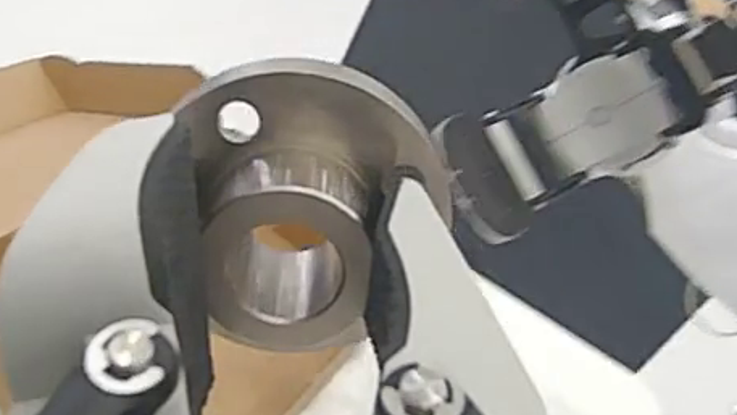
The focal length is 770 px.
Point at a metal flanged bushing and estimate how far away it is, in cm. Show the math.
Position in the image: (297, 147)
Opposite edges: (301, 62), (343, 343)
Size in the image = sqrt((343 - 301)**2 + (343 - 62)**2) = 284 px
Actual size ~ 5.1 cm
Distance from the camera = focal length * actual size / size in the image = 770 * 5.1 / 284 = 13.8 cm
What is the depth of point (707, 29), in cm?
31.3
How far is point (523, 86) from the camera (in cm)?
123.0
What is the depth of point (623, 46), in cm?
35.4
